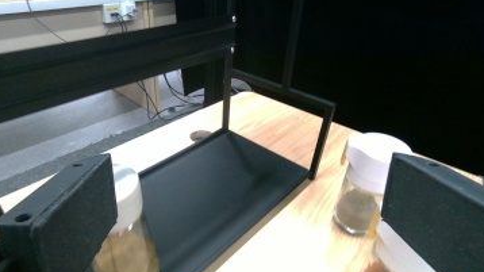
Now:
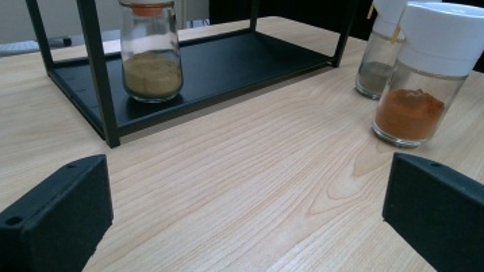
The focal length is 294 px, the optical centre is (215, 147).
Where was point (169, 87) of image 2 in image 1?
out of view
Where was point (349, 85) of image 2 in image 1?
[328, 212]
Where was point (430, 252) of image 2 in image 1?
on the gripper
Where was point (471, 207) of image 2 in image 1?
on the gripper
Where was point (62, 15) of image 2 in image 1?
hidden
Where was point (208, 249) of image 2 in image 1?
out of view
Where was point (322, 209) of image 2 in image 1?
out of view
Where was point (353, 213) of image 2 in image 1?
out of view
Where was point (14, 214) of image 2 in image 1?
on the gripper
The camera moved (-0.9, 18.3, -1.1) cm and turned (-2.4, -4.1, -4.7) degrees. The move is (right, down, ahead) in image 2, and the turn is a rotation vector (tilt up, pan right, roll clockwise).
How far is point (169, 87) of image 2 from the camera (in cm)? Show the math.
In image 1: out of view, so can't triangulate
Estimated depth ≈ 31.9 cm
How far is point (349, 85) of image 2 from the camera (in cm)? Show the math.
In image 1: (328, 212)
Lens distortion: small
Corrected for the turn = (328, 212) rotated by (2.4, 4.1, 4.7) degrees = (346, 211)
Disparity in y = 211 - 85 = 126 px
Pixels from centre = 211 - 147 = 64 px
Depth = (focal length × move down - pixels from centre × move ahead) / disparity = (294 × 18.3 - 64 × (-1.1)) / 126 = (5380.2 - (-70.4)) / 126 = 5450.6 / 126 = 43.3 cm
